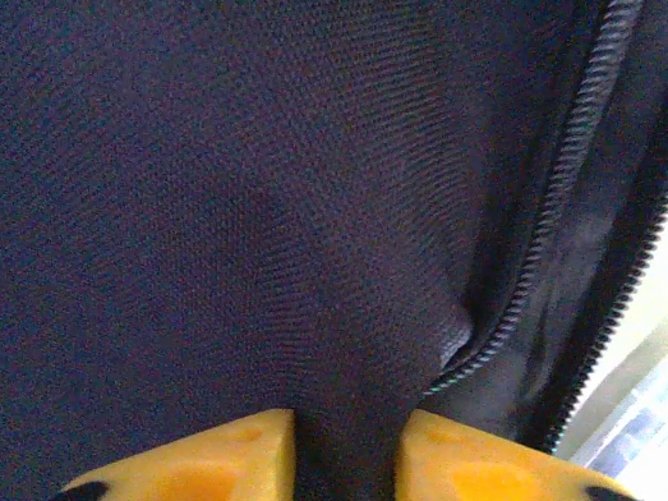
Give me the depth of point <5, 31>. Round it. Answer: 4 inches
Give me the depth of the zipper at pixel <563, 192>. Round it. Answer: 4 inches
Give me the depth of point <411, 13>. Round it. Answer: 4 inches
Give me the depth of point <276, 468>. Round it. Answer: 3 inches
